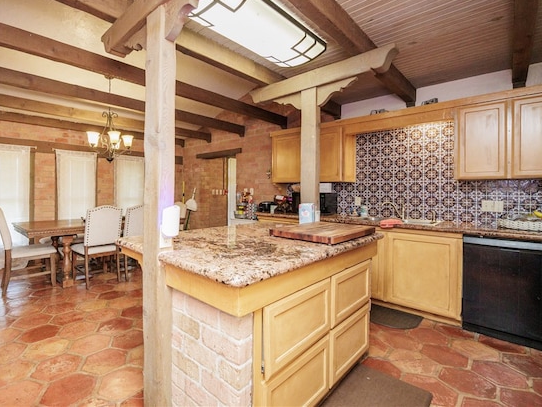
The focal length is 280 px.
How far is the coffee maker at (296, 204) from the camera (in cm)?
413.3
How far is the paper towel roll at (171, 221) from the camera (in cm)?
142.1
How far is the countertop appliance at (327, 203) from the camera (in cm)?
386.9
